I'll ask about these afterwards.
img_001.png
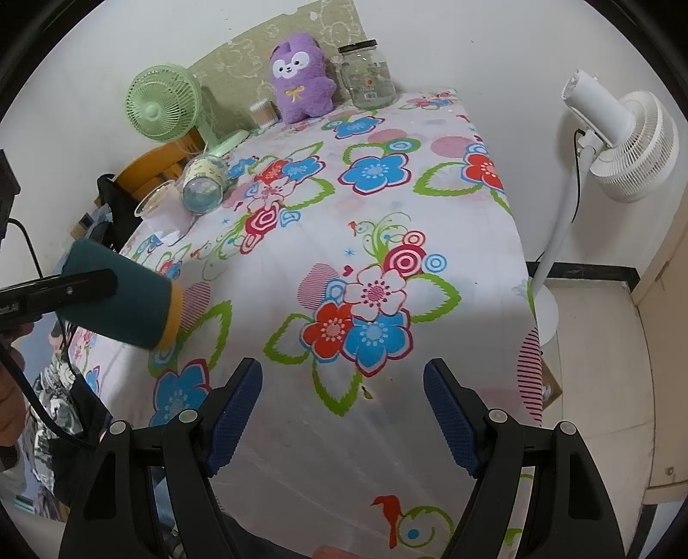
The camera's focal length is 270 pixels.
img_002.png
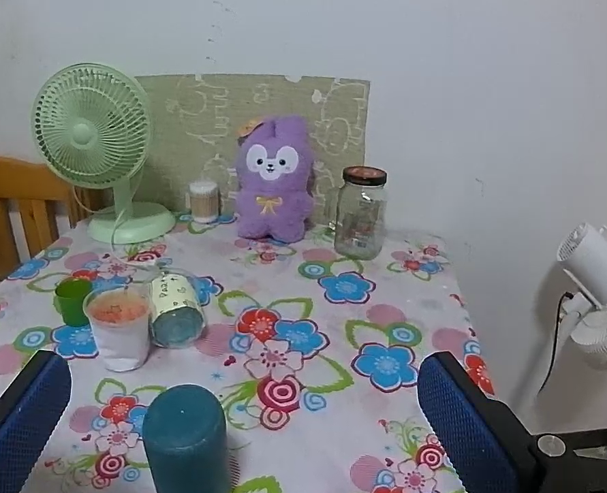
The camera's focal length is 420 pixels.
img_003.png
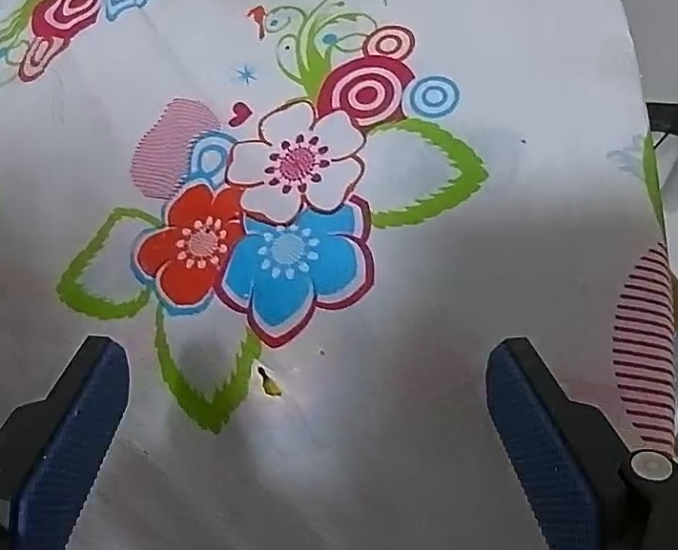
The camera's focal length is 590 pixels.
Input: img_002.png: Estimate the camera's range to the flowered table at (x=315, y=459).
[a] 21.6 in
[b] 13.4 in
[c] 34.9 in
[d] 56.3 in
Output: b
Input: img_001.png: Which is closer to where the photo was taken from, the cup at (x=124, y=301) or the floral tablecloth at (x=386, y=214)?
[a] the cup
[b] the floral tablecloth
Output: a
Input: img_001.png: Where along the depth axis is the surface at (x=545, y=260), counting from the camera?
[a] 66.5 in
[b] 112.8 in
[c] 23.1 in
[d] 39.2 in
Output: c
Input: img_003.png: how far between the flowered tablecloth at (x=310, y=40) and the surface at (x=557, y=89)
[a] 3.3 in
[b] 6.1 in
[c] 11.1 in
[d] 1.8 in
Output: a
